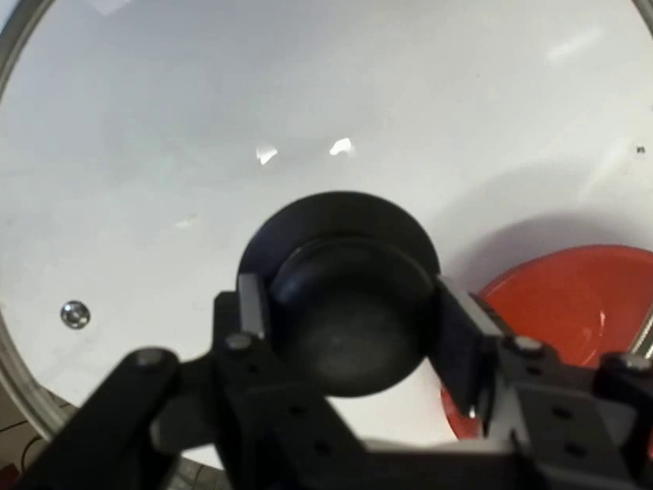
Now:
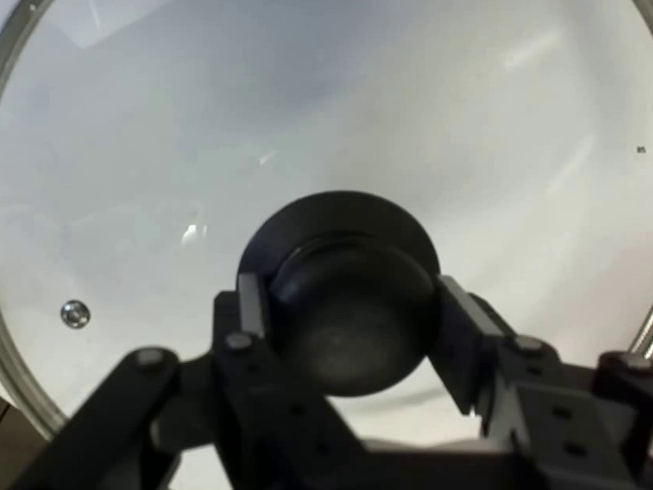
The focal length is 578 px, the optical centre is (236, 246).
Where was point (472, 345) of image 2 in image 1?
on the gripper
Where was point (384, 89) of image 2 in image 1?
[265, 102]
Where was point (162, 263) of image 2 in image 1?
[104, 224]
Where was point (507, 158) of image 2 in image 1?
[348, 154]
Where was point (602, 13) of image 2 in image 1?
[402, 61]
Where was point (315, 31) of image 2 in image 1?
[219, 60]
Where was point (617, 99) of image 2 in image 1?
[415, 118]
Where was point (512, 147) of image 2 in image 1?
[351, 147]
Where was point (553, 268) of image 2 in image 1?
hidden
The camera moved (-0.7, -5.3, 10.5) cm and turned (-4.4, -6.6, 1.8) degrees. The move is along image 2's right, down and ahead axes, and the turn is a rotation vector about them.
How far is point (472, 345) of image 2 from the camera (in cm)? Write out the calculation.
Same point in image 1: it moves with the camera, so can't triangulate
Depth by eye ≈ 13.8 cm
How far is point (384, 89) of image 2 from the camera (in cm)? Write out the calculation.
Same point in image 1: (265, 102)
Lens distortion: small
Without the rotation = (265, 102) rotated by (4.4, 6.6, -1.8) degrees = (328, 50)
Disparity in x = 328 - 384 = -56 px
Pixels from centre = 328 - 236 = 92 px
Depth = (focal length · move right - pixels from centre · move ahead) / disparity = (578 · (-0.7) - 92 · 10.5) / (-56) = (-404.6 - 966) / (-56) = -1370.6 / (-56) = 24.5 cm
